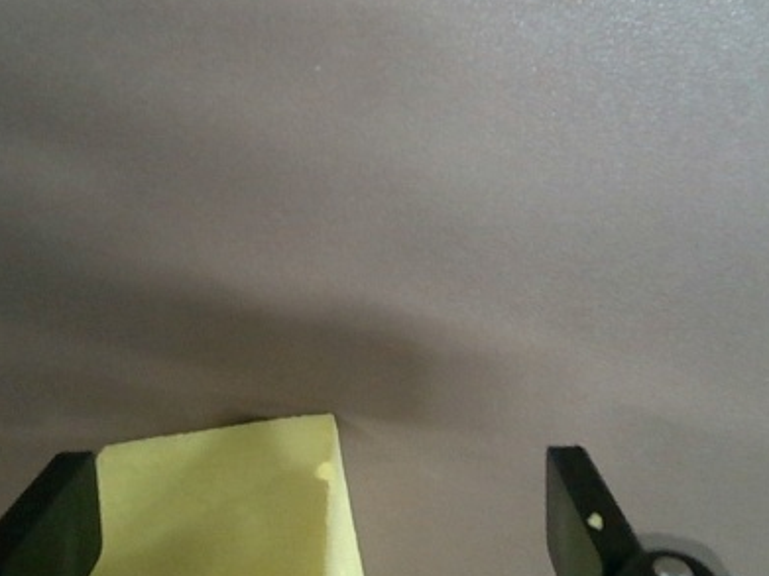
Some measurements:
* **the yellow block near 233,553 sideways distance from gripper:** left 15 millimeters
